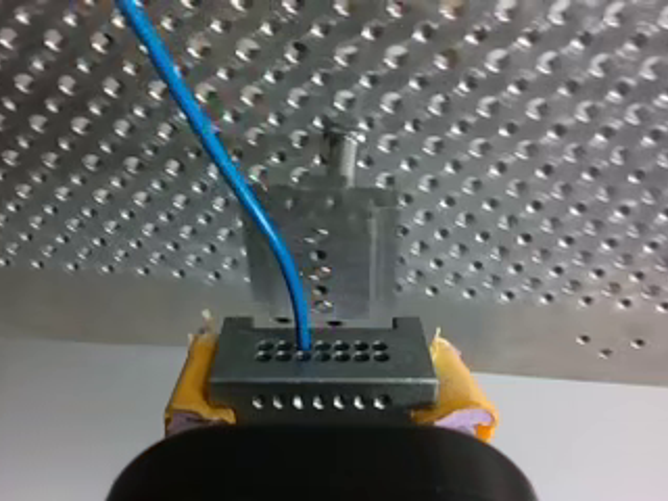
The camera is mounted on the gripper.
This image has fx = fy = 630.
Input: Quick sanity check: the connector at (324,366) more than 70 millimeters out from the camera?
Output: Yes
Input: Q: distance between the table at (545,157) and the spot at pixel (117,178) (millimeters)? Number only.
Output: 204
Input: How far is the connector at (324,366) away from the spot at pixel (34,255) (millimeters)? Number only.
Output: 280
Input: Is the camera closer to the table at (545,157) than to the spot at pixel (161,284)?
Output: Yes
